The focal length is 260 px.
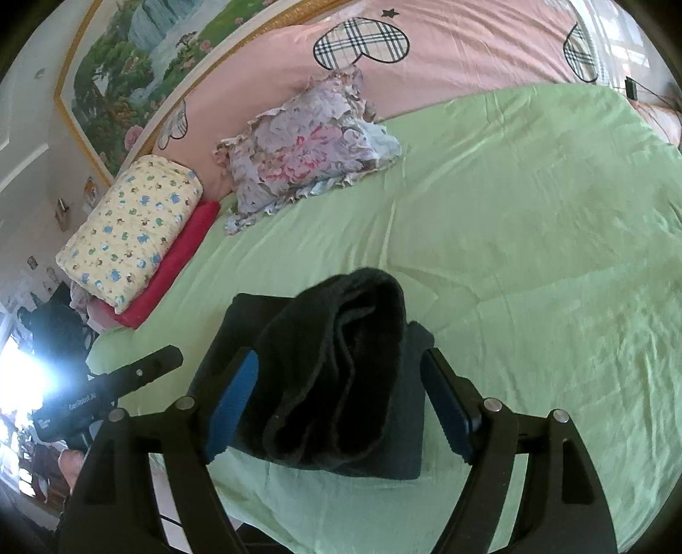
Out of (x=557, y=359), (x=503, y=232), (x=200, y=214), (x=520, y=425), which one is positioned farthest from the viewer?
(x=200, y=214)

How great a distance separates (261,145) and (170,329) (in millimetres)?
458

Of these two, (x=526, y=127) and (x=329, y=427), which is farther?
(x=526, y=127)

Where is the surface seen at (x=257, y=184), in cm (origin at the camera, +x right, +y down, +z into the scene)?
(-18.9, -22.6, 56.4)

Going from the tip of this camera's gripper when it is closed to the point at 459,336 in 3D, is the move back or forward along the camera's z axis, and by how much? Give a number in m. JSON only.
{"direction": "forward", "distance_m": 0.053}

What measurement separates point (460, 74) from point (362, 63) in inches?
8.63

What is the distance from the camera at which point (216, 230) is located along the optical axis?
70.2 centimetres

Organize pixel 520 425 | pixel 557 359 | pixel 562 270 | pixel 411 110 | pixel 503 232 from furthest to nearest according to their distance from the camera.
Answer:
pixel 411 110, pixel 503 232, pixel 562 270, pixel 557 359, pixel 520 425

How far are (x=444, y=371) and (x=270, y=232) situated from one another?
471 mm

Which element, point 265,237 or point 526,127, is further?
point 265,237

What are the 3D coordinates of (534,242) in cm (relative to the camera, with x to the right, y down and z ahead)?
(18.5, -3.6, 19.6)

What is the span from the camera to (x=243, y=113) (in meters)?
0.550

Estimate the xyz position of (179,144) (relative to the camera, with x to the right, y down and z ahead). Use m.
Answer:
(-0.501, -0.432, 0.635)

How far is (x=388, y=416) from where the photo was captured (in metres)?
0.124

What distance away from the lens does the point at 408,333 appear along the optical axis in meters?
0.166

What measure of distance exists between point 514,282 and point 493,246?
50 mm

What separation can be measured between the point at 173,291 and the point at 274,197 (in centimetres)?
34.7

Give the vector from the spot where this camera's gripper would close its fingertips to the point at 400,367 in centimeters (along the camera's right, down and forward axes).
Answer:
(3.4, 1.3, 1.3)

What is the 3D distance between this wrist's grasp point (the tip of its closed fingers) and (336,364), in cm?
1.6

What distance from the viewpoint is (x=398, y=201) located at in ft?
1.215

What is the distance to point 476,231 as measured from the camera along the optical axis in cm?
24.7

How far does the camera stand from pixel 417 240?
0.951 feet

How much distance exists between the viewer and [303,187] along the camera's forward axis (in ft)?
1.790

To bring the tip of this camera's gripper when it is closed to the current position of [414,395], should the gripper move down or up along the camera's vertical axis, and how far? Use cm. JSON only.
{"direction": "down", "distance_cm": 3.2}

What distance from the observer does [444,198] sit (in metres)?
0.313

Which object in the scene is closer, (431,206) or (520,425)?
(520,425)
